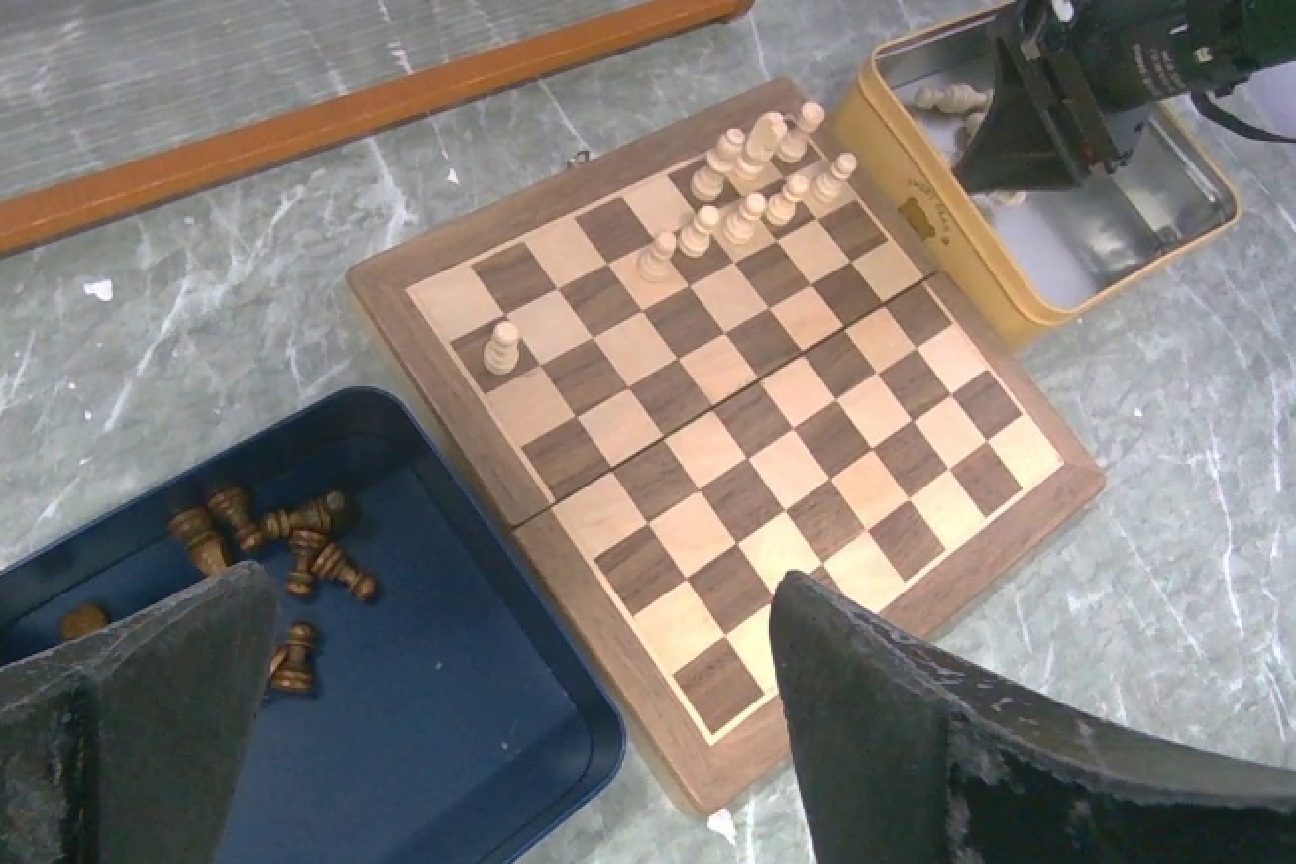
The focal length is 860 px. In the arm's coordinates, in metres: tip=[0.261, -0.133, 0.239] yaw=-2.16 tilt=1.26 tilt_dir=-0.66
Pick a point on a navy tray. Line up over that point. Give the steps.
Navy tray: pixel (472, 754)
Where the gripper would land: (420, 714)
Gap right in the picture ≈ 0.022 m
Gap up in the picture ≈ -0.015 m
Picture right, in the arm's axes = (cos(yaw), sin(yaw)) = (cos(-2.16), sin(-2.16)) = (-0.556, -0.831)
Picture up, in the arm's axes = (-sin(yaw), cos(yaw)) = (0.831, -0.556)
Move = gap right × picture right + gap up × picture up = 0.022 × (-0.556, -0.831) + (-0.015) × (0.831, -0.556) = (-0.025, -0.010) m
New position = tip + move = (0.261, -0.133) + (-0.025, -0.010) = (0.236, -0.143) m
Distance to move = √((-0.025)² + (-0.010)²) = 0.027 m
Lined up before moving (within 0.02 m)? 0.027 ≥ 0.02, so no
